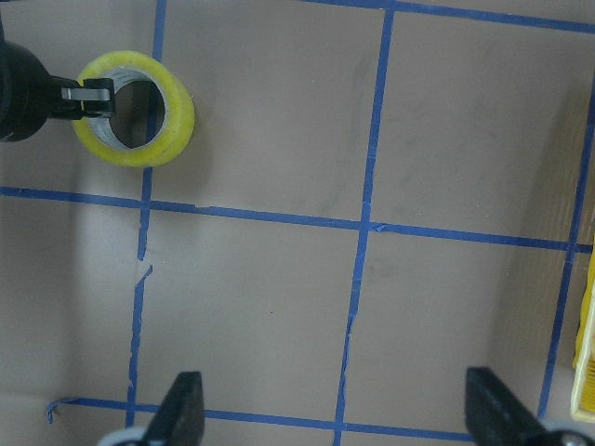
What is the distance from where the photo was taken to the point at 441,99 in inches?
18.61

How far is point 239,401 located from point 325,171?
286 mm

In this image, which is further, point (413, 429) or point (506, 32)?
point (413, 429)

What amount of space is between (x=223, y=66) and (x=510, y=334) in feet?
1.459

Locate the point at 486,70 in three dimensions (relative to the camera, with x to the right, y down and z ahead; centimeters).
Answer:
(20.5, -16.9, 47.0)

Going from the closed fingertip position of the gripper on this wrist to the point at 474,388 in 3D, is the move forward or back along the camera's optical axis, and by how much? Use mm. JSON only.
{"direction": "back", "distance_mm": 22}

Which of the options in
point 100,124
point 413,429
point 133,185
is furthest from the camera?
point 413,429

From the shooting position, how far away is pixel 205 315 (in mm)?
494

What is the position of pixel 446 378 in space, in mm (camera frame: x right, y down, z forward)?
(174, 181, 505)

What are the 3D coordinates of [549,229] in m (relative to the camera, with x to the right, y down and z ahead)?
(0.285, 0.005, 0.488)

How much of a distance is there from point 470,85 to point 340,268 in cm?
24.6

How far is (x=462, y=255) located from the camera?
49.0 cm

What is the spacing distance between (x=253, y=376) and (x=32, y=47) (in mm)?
439

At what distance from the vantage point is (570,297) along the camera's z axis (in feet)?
1.628

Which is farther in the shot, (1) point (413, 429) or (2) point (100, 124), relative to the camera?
(1) point (413, 429)

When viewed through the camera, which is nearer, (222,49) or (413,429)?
(222,49)

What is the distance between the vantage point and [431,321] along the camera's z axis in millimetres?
498

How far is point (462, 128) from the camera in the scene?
476 mm

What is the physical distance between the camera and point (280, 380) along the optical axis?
1.650ft

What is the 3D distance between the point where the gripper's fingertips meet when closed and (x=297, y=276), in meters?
0.331

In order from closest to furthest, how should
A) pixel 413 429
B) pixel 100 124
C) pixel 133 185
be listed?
pixel 100 124, pixel 133 185, pixel 413 429

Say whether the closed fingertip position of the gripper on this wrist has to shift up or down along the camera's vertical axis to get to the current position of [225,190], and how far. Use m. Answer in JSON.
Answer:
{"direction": "up", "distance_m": 0.095}

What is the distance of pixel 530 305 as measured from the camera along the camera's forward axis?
0.497m

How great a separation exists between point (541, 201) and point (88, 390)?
0.563 metres

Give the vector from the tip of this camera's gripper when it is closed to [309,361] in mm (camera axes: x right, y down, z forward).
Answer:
(0, 102, 341)

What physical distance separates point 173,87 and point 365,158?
8.41 inches

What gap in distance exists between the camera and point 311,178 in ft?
1.576
